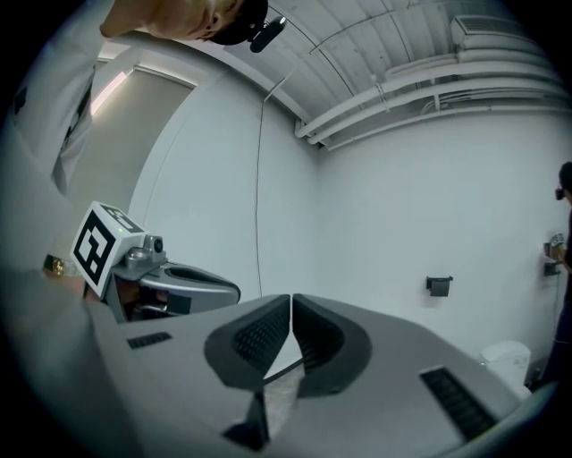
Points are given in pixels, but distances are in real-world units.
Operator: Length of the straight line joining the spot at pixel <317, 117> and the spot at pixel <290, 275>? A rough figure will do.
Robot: That's roughly 153 centimetres.
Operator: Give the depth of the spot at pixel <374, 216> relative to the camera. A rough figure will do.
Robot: Approximately 109 centimetres.
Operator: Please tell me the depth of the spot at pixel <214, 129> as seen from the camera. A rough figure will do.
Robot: Depth: 76 centimetres.
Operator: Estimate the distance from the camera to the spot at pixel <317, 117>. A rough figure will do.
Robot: 110 centimetres or so.
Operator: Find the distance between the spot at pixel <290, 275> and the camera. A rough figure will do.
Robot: 114 centimetres or so.
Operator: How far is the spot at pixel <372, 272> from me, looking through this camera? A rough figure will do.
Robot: 101 centimetres, roughly.
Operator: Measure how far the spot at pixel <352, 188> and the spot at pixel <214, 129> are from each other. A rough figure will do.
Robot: 133 centimetres
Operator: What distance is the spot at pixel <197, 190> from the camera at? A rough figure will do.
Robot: That's 69 centimetres.
